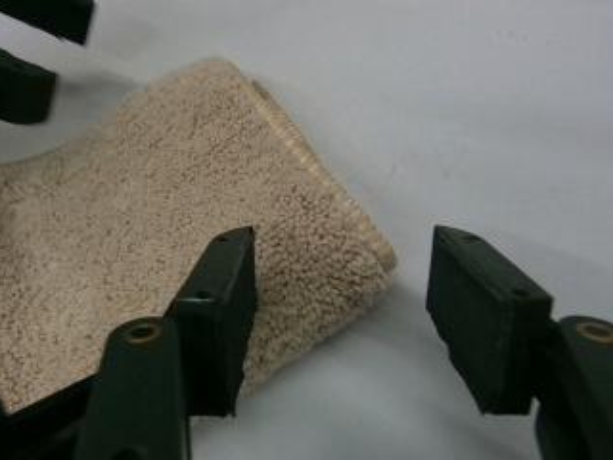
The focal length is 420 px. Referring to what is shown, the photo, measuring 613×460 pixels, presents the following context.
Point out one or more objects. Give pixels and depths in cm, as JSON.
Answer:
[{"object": "towel", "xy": [140, 213], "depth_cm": 13.3}]

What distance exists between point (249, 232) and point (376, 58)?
12.5 centimetres

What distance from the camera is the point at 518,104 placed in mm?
153

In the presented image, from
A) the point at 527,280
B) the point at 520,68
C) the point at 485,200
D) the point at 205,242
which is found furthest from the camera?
the point at 520,68

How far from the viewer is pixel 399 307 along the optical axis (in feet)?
0.42

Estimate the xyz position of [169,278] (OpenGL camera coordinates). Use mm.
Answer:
(-36, -13, -109)

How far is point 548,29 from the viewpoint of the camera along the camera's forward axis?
167 millimetres

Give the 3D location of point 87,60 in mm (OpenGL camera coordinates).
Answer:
(-126, 97, -238)

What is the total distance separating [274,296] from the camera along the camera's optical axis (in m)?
0.10

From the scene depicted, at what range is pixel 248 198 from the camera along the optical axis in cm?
11.8

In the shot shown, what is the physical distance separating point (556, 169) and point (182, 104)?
135mm

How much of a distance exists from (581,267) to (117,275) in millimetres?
134

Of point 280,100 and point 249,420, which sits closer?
point 249,420

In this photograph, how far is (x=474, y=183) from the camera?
5.59 inches

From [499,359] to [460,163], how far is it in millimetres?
93

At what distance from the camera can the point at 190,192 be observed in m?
0.13

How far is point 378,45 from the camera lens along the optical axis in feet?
0.61
